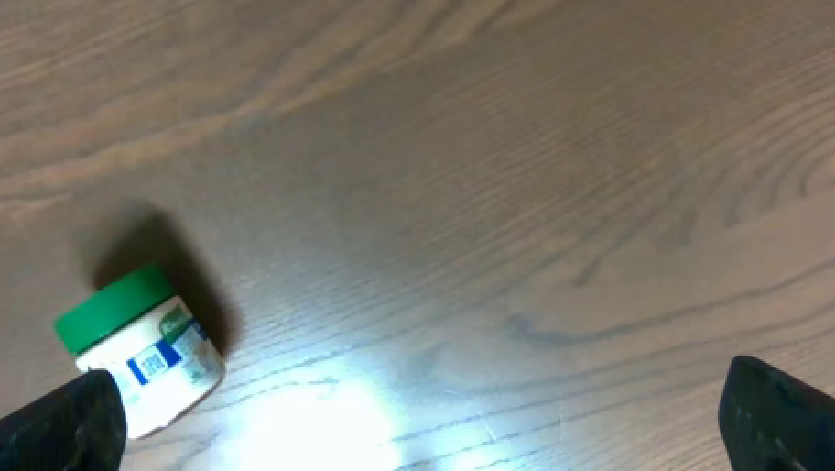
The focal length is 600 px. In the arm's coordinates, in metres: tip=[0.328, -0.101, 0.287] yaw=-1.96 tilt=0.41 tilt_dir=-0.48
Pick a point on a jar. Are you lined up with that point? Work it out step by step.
Jar: pixel (132, 336)
Going straight down, the gripper lands at: (395, 242)
Offset right in the picture ≈ -0.143 m
Offset up in the picture ≈ -0.045 m
Picture right, in the arm's axes = (cos(yaw), sin(yaw)) = (cos(-1.96), sin(-1.96)) = (-0.379, -0.925)
Picture up, in the arm's axes = (-sin(yaw), cos(yaw)) = (0.925, -0.379)
Move = offset right × picture right + offset up × picture up = -0.143 × (-0.379, -0.925) + (-0.045) × (0.925, -0.379) = (0.013, 0.149) m
Target = tip + move = (0.328, -0.101) + (0.013, 0.149) = (0.341, 0.048) m
Distance to move = √(0.013² + 0.149²) = 0.150 m
Lined up (within 0.02 m)? 0.150 ≥ 0.02, so no
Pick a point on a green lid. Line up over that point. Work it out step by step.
Green lid: pixel (136, 292)
Going straight down, the gripper lands at: (395, 242)
Offset right in the picture ≈ -0.148 m
Offset up in the picture ≈ -0.024 m
Picture right, in the arm's axes = (cos(yaw), sin(yaw)) = (cos(-1.96), sin(-1.96)) = (-0.379, -0.925)
Picture up, in the arm's axes = (-sin(yaw), cos(yaw)) = (0.925, -0.379)
Move = offset right × picture right + offset up × picture up = -0.148 × (-0.379, -0.925) + (-0.024) × (0.925, -0.379) = (0.034, 0.146) m
Target = tip + move = (0.328, -0.101) + (0.034, 0.146) = (0.362, 0.045) m
Distance to move = √(0.034² + 0.146²) = 0.150 m
Lined up before moving (within 0.02 m)? 0.150 ≥ 0.02, so no
